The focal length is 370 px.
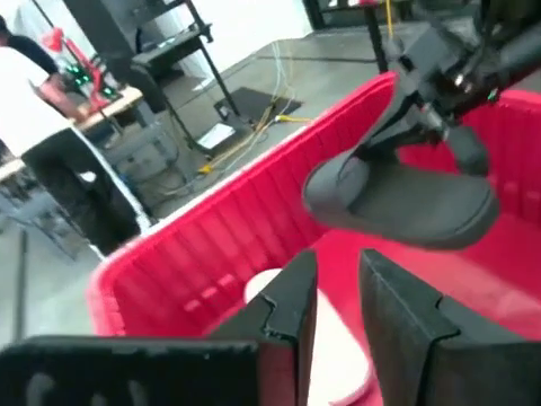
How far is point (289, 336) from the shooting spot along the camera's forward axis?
0.197ft

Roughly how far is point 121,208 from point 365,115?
2354mm

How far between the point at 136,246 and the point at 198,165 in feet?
9.43

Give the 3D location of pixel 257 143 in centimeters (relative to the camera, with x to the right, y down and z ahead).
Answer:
(-10.7, -51.4, 320.1)

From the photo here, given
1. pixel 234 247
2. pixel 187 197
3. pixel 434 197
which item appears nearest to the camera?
pixel 434 197

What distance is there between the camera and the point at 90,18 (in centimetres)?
329.3

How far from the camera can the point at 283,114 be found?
3.48m

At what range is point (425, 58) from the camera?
346mm

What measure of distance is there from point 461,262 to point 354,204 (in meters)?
0.24

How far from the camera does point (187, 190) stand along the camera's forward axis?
3.06 meters

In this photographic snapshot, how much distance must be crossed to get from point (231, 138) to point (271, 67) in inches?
69.89

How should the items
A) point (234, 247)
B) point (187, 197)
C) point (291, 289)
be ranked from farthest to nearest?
point (187, 197)
point (234, 247)
point (291, 289)

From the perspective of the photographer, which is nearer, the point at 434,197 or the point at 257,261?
the point at 434,197

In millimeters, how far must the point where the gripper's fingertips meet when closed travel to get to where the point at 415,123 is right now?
320

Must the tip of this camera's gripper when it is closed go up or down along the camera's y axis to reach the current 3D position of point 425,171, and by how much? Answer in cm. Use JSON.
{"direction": "up", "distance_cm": 5.4}

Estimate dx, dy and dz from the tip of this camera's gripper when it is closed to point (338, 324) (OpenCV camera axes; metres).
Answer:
(0.077, 0.147, 0.389)

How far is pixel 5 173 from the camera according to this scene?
2481mm

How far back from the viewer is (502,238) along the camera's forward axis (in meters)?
0.52

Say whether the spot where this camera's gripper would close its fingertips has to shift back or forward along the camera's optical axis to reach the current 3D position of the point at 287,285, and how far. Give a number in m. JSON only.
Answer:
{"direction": "back", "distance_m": 0.028}

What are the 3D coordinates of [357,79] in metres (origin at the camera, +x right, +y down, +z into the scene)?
(0.833, -1.171, 3.422)

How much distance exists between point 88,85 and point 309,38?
3144mm

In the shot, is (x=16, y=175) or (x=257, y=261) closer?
(x=257, y=261)

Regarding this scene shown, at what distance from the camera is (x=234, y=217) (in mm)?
571

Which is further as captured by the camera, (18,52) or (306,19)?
(306,19)

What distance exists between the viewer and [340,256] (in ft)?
2.04

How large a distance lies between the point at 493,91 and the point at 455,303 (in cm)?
36.6

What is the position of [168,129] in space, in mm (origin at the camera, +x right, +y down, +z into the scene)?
(-998, -727, 3677)
